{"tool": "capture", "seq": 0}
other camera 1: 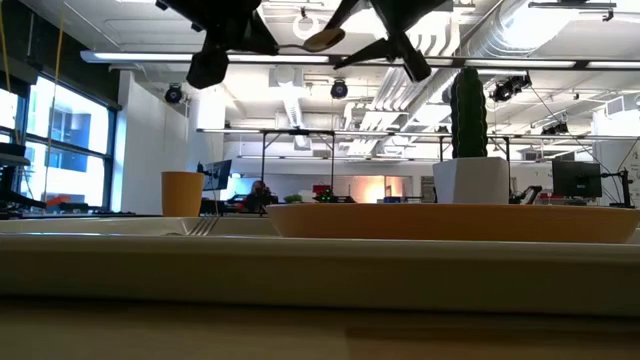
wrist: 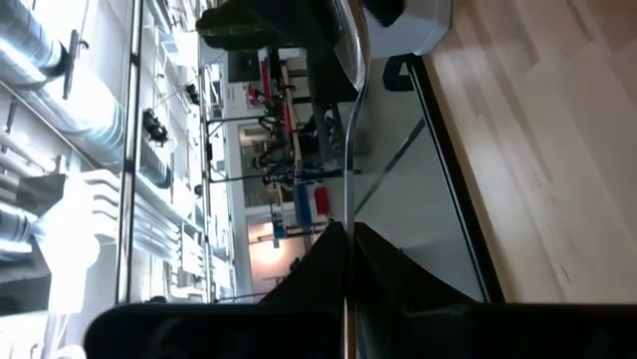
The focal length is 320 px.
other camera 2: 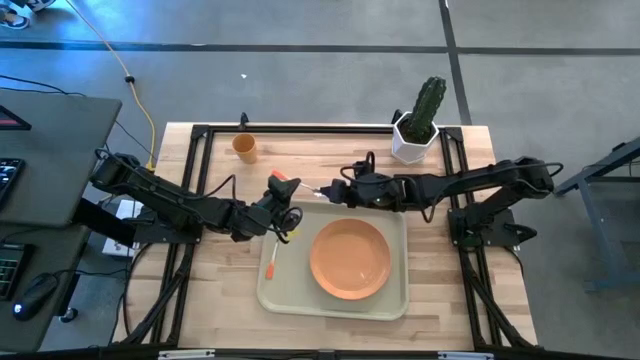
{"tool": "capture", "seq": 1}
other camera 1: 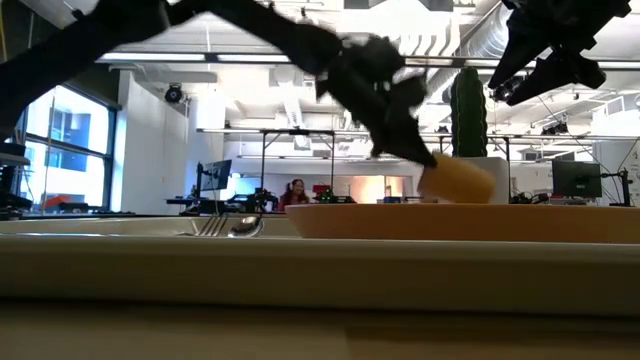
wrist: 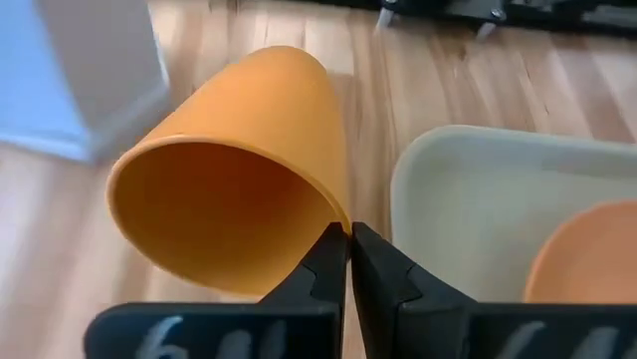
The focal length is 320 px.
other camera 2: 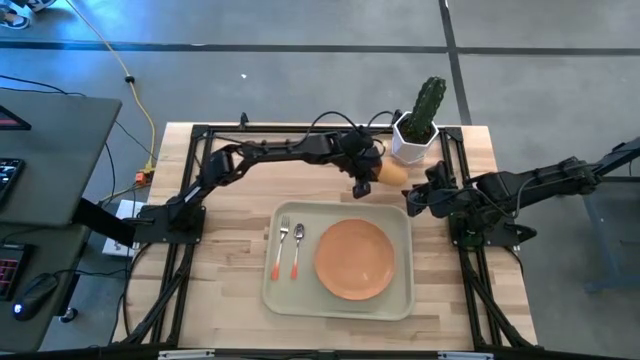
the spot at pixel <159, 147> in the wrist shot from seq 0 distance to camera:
4.06 m
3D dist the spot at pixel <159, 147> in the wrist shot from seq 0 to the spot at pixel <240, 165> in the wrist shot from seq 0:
1.03 m
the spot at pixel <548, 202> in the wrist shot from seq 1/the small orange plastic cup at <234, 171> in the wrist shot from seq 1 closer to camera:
the small orange plastic cup at <234, 171> in the wrist shot from seq 1
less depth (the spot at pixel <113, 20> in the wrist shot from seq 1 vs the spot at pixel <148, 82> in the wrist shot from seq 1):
the spot at pixel <113, 20> in the wrist shot from seq 1
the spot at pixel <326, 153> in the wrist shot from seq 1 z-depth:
0.10 m
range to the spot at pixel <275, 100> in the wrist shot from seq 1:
0.10 m
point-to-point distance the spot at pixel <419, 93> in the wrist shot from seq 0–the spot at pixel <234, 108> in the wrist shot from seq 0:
4.28 m
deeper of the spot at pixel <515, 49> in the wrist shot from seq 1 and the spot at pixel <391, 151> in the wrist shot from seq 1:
the spot at pixel <515, 49> in the wrist shot from seq 1
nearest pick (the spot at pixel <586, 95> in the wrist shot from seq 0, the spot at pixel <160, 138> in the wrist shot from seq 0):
the spot at pixel <586, 95> in the wrist shot from seq 0
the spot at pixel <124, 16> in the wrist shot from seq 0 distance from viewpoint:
3.74 m
